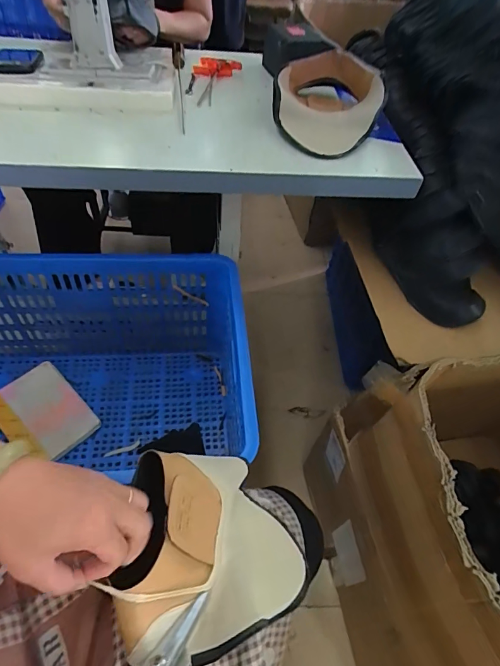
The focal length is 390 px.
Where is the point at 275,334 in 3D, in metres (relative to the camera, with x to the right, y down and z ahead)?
(0.088, 0.005, 1.350)

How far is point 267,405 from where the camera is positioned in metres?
1.206

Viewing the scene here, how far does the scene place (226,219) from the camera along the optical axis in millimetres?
826

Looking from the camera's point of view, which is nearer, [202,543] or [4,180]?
[202,543]

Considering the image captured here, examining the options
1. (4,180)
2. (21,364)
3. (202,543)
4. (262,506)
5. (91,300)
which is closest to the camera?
(202,543)

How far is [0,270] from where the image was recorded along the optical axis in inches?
27.54

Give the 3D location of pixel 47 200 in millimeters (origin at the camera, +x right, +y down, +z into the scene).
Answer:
(-544, -357, 1056)

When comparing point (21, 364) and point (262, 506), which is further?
point (21, 364)

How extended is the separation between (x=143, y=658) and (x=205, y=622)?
0.061 m

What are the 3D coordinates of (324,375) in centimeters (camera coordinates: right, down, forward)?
(24.0, 13.7, 126.2)

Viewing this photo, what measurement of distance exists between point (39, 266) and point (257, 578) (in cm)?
61.4

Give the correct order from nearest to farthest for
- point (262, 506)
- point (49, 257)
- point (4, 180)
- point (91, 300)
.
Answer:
point (262, 506) → point (4, 180) → point (49, 257) → point (91, 300)

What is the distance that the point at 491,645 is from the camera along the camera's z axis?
0.426 meters

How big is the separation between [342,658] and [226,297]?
820 millimetres

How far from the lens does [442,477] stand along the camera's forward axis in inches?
18.42

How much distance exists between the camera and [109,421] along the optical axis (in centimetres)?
82.1

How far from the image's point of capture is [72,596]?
346 mm

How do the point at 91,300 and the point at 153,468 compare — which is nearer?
the point at 153,468

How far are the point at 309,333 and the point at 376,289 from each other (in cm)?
66.8

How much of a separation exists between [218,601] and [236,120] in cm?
71.7

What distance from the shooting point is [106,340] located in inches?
35.50

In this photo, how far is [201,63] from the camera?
2.661ft

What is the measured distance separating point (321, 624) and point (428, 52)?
1.209 meters
